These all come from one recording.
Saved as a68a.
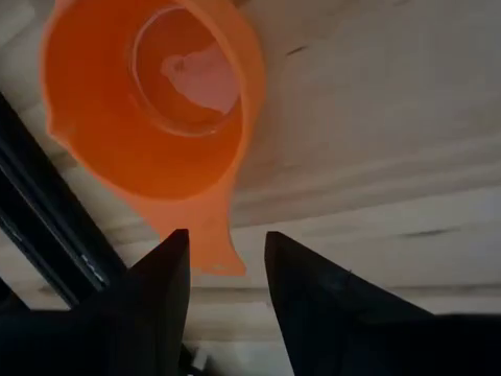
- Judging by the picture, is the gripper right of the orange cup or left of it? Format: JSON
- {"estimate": "right"}
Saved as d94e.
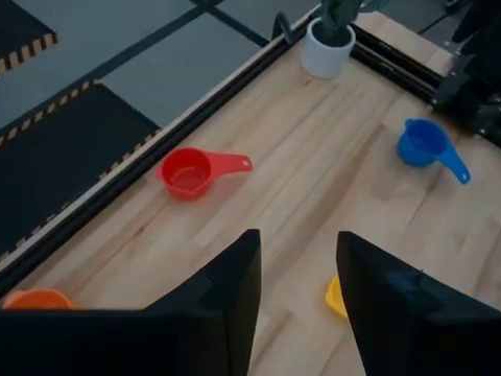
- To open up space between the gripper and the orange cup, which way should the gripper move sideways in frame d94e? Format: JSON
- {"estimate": "right"}
